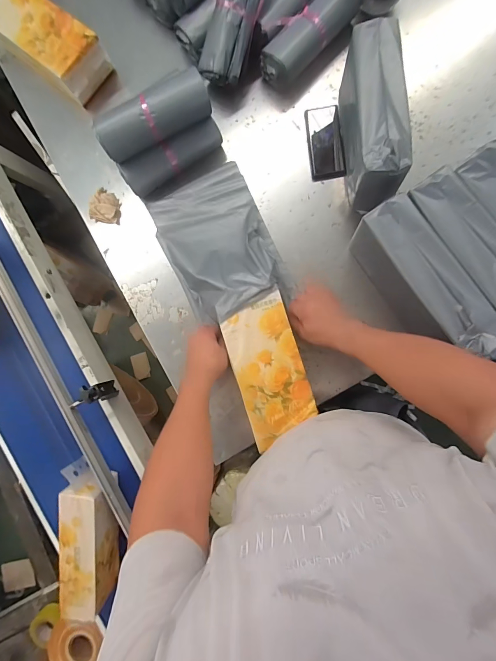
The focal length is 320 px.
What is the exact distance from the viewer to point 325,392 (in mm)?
679

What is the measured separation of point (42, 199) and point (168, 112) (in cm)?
119.3

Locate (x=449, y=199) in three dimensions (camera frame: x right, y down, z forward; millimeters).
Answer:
(353, -228, 553)

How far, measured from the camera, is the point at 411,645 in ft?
0.518

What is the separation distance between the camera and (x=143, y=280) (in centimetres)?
75.1

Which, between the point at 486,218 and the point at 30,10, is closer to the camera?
the point at 486,218

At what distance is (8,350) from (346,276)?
975mm

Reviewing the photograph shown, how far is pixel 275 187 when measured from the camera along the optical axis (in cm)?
73.4

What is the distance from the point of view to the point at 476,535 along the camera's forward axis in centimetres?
18.8

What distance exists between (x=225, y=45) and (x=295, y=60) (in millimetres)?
159

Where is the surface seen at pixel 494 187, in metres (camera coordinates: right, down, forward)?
(0.428, -0.248, 0.549)

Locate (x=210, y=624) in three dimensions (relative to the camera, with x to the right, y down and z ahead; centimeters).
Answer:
(-2.6, 20.1, 21.6)

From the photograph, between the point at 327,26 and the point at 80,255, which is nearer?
the point at 327,26

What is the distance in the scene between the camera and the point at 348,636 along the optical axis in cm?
17.3

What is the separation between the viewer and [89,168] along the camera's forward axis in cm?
79.9

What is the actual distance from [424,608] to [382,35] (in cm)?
83.9

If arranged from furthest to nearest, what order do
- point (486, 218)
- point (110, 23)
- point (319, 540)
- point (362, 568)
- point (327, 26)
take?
point (110, 23) → point (327, 26) → point (486, 218) → point (319, 540) → point (362, 568)

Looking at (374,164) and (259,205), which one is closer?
(374,164)

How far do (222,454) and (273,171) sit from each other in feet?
2.163

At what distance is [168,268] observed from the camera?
2.445 ft

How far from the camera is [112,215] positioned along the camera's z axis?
764 mm

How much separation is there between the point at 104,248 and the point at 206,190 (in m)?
0.290

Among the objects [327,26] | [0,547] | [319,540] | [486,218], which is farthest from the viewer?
[0,547]
